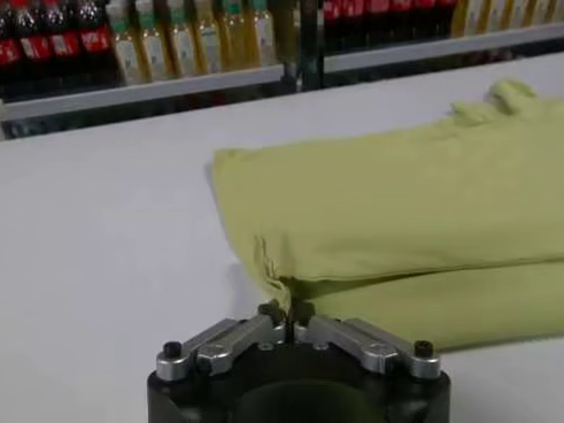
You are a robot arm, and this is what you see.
Checking pixel (327,187) against pixel (545,329), the farther from the camera turns out to be pixel (327,187).
The distance between the lens and pixel (55,18) is 87.4 centimeters.
From where the picture was taken, pixel (269,123) is about 48.3 centimeters away.
The range from the camera to pixel (479,221) is 29.2 centimeters.
Pixel (64,301) has a depth from the camera of 25.2 centimeters.
Pixel (179,28) is at a depth of 95.2 centimeters.
